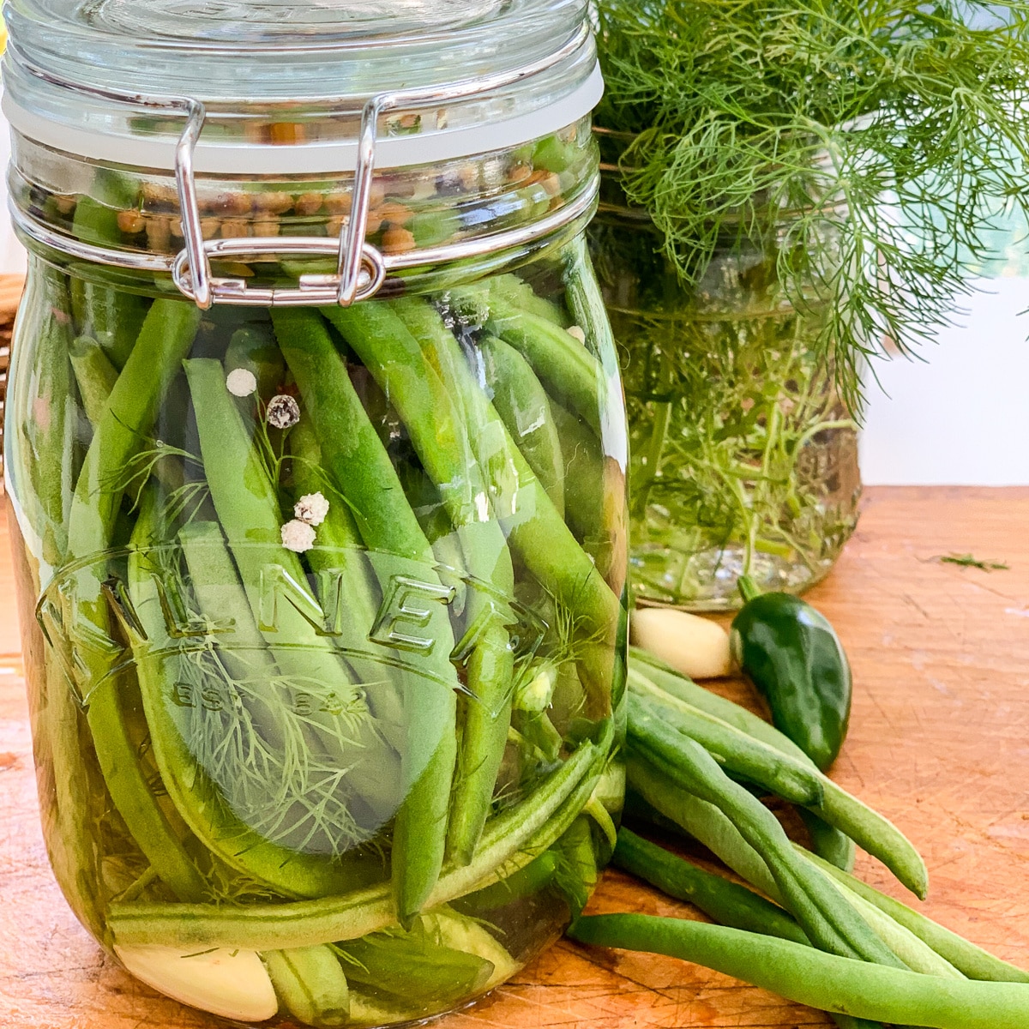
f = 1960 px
Distance of the metal wire clasp from the lens?
[A] 310 millimeters
[B] 210 millimeters
[C] 143 millimeters
[D] 457 millimeters

A

What is the depth value of the dill piece on cutting board @ (973, 562)?
[A] 1386 millimeters
[B] 841 millimeters
[C] 510 millimeters
[D] 2284 millimeters

C

distance from camera to the pickled green bean @ (406, 541)?
[A] 1032 millimeters
[B] 333 millimeters
[C] 586 millimeters

B

distance from camera to the jar of fresh dill @ (725, 413)?
[A] 301 millimeters
[B] 473 millimeters
[C] 744 millimeters

B

Is the spot at (175, 542) nearer the camera than the green chili pepper @ (796, 669), or is it the reverse?
[A] the spot at (175, 542)
[B] the green chili pepper @ (796, 669)

A

